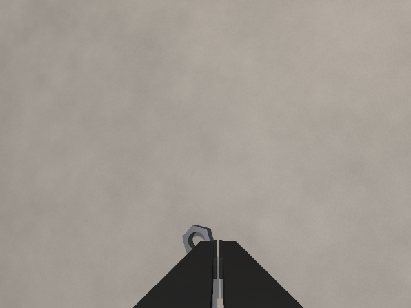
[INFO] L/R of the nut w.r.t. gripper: Left
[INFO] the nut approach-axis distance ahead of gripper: 0.027 meters
